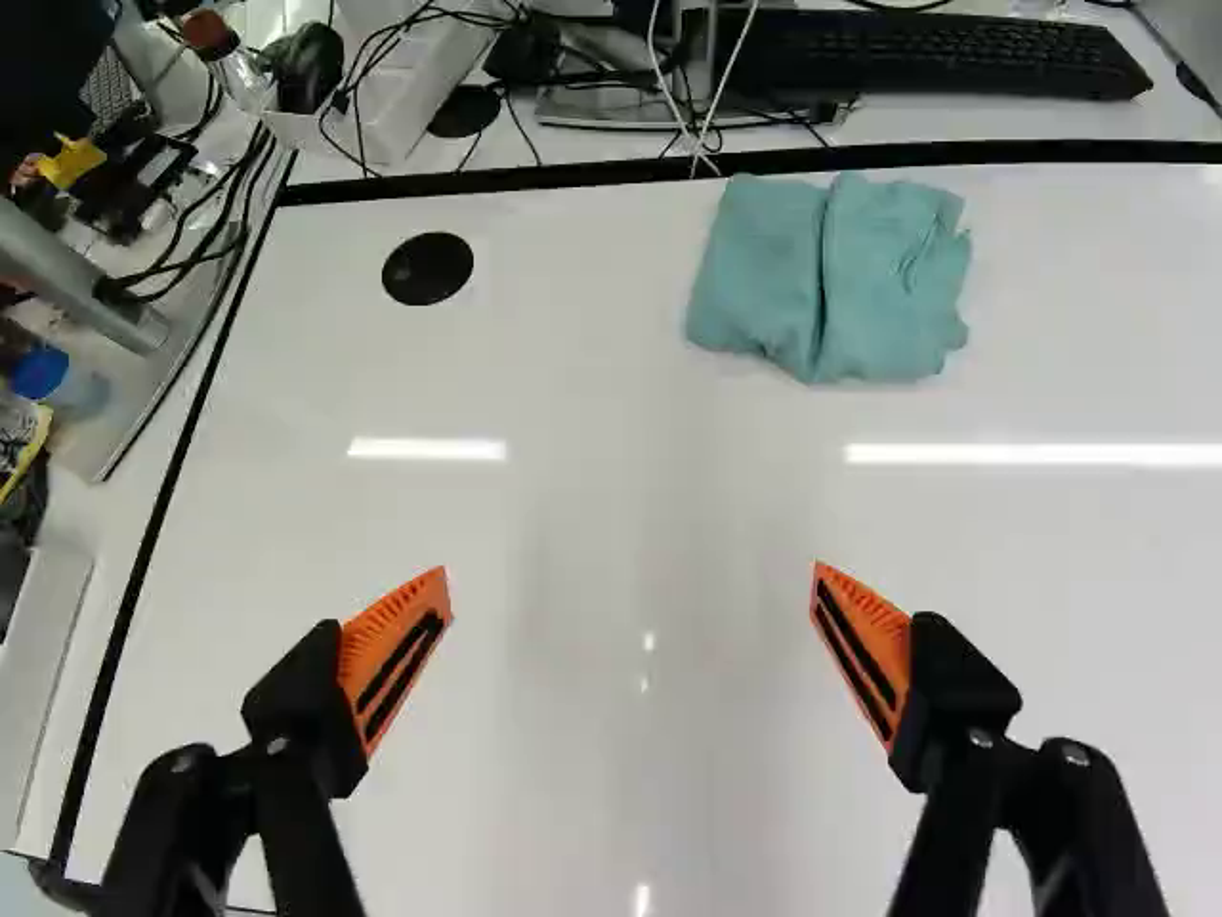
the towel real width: 0.225 m
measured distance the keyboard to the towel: 0.319 m
